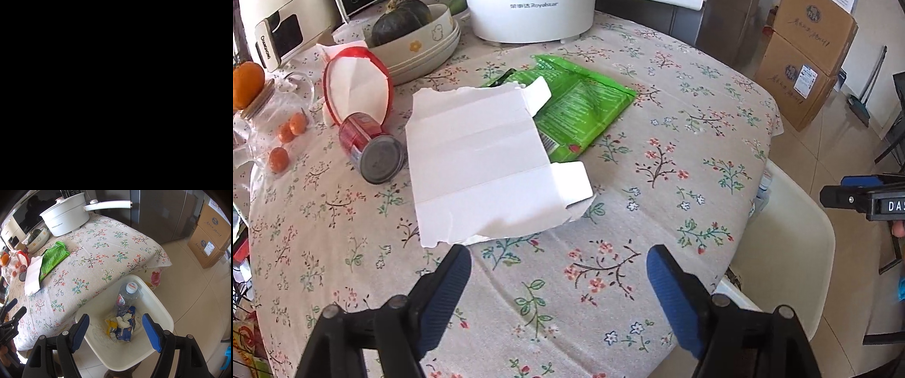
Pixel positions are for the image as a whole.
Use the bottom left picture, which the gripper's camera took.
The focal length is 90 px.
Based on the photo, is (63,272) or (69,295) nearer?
(69,295)

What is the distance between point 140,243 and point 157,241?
0.429 meters

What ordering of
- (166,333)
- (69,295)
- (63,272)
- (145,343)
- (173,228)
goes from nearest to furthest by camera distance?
(166,333) → (69,295) → (63,272) → (145,343) → (173,228)

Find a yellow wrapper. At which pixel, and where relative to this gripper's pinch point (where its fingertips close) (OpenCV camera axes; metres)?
[111, 327], offset (-0.021, 0.113, 0.222)

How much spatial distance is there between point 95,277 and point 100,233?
195 mm

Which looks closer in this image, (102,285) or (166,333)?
(166,333)

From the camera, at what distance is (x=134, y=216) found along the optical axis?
318 millimetres

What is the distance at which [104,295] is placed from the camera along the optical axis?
265mm

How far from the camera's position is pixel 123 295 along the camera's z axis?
0.262m

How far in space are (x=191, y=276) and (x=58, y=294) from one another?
812mm

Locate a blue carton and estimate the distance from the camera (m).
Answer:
(125, 333), 0.387 m

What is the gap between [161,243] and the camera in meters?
0.618

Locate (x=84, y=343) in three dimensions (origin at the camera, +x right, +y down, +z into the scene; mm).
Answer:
(-184, 301, 432)

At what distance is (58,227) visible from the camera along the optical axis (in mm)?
247

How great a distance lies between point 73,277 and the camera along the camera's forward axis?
21.2 cm

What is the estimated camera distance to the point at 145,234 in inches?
16.49

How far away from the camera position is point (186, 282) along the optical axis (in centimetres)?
49.5

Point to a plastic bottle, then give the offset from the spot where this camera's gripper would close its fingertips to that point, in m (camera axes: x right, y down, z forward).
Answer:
(127, 297), offset (0.031, -0.020, 0.129)

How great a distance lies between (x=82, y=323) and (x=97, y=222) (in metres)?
0.420

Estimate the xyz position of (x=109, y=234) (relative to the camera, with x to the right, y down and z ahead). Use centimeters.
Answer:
(-2.5, -19.6, 26.3)

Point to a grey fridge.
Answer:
[163, 211]

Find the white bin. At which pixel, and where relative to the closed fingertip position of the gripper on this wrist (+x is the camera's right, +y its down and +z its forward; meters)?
(161, 305), offset (0.122, 0.002, 0.086)
